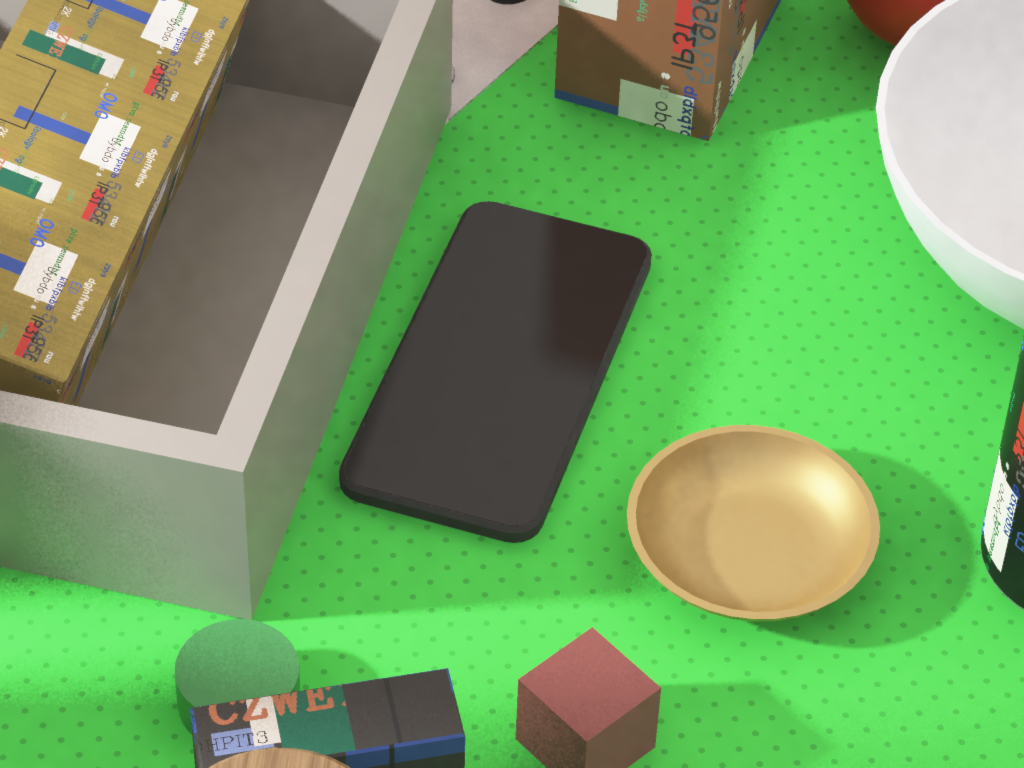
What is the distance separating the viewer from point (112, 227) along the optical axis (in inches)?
40.86

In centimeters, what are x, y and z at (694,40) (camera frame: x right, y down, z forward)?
(6.8, -12.8, 114.4)

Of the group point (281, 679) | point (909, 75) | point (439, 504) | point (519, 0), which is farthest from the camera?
point (519, 0)

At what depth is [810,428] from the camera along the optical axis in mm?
1082

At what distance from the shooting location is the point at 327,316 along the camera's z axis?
3.409 feet

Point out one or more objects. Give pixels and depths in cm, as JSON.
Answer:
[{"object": "cap", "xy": [233, 665], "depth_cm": 98.2}, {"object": "cube", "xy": [587, 707], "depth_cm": 95.8}]

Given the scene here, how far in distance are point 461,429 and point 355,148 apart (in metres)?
0.104

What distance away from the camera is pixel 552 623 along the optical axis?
1020mm

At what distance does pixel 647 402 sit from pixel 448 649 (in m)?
0.131

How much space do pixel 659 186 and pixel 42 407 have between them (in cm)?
28.9

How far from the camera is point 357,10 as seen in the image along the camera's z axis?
1.146m

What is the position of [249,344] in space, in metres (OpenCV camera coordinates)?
(-0.094, -0.014, 1.096)

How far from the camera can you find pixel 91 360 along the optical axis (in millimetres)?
1062

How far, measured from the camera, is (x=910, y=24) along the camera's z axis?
1181 mm

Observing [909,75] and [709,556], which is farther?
[909,75]

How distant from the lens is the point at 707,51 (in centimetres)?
114.6

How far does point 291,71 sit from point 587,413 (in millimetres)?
198

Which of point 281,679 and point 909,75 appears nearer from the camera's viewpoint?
point 281,679
